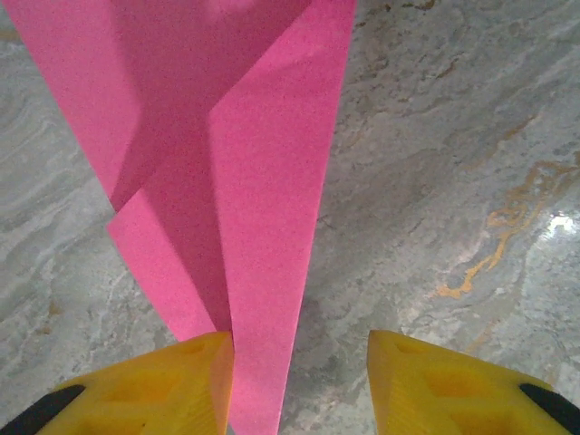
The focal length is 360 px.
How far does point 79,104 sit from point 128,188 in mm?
30

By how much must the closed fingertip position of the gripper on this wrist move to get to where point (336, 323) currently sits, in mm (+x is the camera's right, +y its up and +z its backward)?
(12, 2, -19)

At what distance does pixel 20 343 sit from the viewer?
0.370 ft

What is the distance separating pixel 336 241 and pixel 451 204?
3.8 cm

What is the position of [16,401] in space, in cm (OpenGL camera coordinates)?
(-8.9, -5.9, -11.4)

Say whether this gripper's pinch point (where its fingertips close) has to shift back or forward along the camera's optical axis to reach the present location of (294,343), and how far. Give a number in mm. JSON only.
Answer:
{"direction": "forward", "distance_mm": 19}

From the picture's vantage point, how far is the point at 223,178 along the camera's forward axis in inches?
4.25

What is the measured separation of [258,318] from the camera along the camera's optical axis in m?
0.111

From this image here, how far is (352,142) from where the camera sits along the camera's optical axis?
0.109 metres

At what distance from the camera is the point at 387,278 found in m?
0.111

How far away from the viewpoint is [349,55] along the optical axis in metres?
0.108

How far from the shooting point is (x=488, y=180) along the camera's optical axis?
10.9 cm

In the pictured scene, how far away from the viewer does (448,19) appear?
0.352 ft

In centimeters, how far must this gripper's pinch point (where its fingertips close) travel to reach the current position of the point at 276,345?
2.0

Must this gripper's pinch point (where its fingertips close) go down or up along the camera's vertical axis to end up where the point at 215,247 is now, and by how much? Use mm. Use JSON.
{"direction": "up", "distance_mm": 26}

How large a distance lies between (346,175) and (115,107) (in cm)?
7.4

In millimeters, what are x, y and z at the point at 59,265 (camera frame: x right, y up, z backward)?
(-74, -15, -111)

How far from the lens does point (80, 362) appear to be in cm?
11.3

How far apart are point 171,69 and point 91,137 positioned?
3.3 cm

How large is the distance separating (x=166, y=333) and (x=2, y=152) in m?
0.076

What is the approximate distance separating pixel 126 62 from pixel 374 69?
0.075 meters

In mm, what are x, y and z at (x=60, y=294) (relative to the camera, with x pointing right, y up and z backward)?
(-74, -24, -112)
